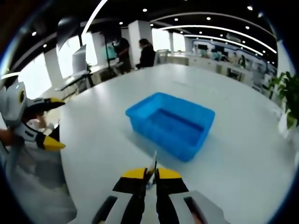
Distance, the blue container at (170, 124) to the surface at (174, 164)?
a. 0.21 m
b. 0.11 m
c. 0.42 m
b. 0.11 m
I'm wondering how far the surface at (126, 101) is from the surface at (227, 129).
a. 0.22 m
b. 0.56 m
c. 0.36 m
c. 0.36 m
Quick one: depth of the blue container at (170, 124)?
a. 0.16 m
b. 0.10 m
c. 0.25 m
c. 0.25 m
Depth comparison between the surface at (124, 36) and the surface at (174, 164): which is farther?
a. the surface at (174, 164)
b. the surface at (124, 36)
b. the surface at (124, 36)
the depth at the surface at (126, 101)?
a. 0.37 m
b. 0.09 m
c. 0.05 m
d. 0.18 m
a. 0.37 m
